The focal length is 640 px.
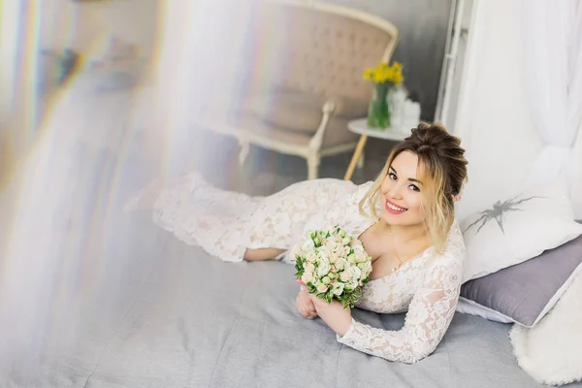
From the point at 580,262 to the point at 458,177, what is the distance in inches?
19.0

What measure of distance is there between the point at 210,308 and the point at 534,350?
917 millimetres

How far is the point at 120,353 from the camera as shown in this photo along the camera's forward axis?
159 centimetres

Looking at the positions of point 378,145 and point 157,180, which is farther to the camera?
point 378,145

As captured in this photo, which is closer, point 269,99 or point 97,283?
point 97,283

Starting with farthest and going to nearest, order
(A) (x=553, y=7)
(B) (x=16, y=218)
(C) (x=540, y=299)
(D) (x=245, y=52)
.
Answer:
(D) (x=245, y=52) > (A) (x=553, y=7) > (C) (x=540, y=299) > (B) (x=16, y=218)

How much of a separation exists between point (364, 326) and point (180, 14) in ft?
4.65

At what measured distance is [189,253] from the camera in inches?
87.5

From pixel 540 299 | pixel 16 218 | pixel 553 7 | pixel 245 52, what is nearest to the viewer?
pixel 16 218

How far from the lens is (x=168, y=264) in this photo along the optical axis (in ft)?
6.86

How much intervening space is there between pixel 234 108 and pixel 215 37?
0.41 metres

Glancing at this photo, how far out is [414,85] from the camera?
330cm

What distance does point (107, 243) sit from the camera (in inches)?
73.4

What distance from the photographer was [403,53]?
329cm

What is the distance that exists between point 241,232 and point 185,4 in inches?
36.4

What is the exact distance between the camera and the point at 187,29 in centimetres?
252

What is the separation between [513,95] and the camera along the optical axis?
252 centimetres

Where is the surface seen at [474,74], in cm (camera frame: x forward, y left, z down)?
(255, -74, -48)

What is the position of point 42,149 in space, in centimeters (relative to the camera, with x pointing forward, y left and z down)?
(156, 61, -11)

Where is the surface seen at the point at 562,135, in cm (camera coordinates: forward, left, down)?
(239, -102, -22)

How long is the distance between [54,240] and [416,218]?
3.23 feet

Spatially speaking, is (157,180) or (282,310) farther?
(157,180)

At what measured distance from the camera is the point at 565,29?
2264 millimetres
